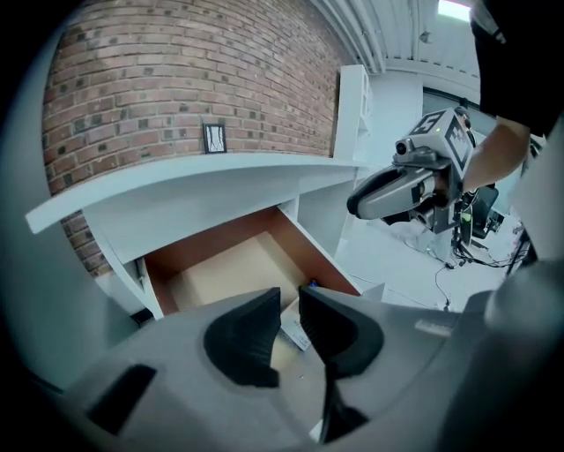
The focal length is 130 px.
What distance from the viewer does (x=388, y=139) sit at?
1.76 meters

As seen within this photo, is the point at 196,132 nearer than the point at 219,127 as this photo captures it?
Yes

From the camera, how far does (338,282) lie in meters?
0.27

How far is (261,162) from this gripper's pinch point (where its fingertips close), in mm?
120

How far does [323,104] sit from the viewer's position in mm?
1084

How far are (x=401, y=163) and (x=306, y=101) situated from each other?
1.22 meters

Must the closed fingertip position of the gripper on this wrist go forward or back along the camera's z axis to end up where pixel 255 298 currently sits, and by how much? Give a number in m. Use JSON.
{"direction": "back", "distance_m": 0.026}

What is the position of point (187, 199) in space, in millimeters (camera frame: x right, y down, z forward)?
(-115, -28, 132)

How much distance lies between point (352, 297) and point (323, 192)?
0.74 metres

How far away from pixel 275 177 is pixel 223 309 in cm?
20.6

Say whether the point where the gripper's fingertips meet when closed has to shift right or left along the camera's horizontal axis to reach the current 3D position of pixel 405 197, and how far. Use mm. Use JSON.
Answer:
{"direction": "right", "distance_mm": 124}

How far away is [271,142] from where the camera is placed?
0.83 m

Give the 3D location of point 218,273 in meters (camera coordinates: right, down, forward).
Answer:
(-0.148, 0.106, 0.262)

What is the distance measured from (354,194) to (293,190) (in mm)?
134

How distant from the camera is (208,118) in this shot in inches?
18.94

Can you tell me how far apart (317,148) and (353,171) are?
0.87 metres

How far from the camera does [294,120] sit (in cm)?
89.8

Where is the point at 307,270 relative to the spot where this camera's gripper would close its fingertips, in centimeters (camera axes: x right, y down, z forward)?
(4.4, 6.5, 21.9)

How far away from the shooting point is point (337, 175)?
18.19 inches

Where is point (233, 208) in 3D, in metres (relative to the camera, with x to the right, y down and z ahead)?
(-0.078, -0.023, 0.185)

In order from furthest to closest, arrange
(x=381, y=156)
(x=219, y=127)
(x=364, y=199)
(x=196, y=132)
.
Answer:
1. (x=381, y=156)
2. (x=219, y=127)
3. (x=196, y=132)
4. (x=364, y=199)

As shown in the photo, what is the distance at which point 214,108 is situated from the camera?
0.48 m

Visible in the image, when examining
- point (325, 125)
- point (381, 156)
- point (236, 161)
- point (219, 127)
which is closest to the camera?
point (236, 161)

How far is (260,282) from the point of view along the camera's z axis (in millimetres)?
286

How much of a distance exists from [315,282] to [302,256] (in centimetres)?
7.4

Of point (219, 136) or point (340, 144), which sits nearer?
point (219, 136)
